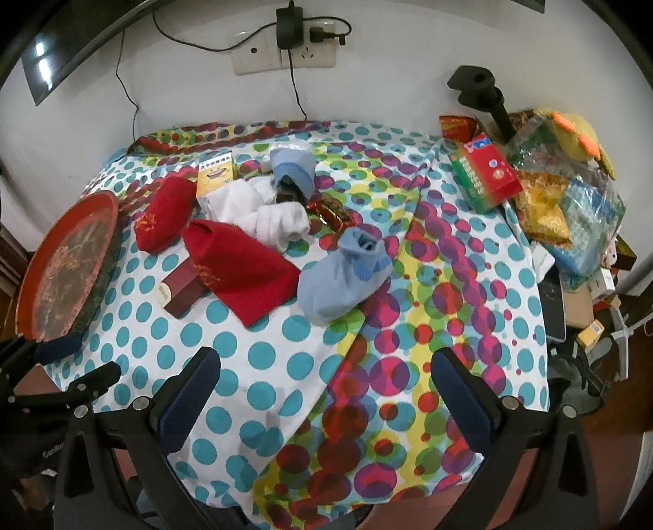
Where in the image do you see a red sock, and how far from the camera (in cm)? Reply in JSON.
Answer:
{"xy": [241, 265], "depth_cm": 19.4}

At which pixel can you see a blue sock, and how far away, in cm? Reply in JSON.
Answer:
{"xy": [343, 281], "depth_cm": 17.2}

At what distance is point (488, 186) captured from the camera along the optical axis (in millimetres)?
245

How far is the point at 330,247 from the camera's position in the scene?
25.3 centimetres

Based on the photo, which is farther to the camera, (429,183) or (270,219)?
(429,183)

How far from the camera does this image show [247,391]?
7.23 inches

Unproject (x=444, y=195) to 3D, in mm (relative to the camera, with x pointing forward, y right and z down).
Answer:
(291, 155, -108)

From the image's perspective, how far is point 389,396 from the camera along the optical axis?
0.586ft

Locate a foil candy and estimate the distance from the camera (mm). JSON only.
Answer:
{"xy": [333, 214], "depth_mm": 249}

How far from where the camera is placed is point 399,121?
0.368 meters

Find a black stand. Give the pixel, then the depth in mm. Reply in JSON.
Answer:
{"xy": [485, 97], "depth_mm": 235}

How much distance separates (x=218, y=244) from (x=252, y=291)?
52mm

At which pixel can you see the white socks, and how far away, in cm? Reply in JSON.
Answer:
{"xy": [277, 220], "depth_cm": 22.3}

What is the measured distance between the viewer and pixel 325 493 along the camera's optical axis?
0.461 feet

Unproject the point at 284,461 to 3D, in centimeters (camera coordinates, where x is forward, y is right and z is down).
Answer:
(15.5, -3.2, 14.3)

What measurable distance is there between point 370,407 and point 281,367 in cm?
7.8

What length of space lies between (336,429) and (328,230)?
0.193 meters

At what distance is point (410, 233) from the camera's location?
258 millimetres

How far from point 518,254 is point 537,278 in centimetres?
6.5

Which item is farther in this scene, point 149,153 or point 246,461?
point 149,153

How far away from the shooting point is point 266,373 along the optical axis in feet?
0.629

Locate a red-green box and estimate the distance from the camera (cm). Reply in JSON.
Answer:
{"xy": [485, 175], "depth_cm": 25.2}

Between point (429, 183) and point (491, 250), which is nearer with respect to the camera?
point (491, 250)
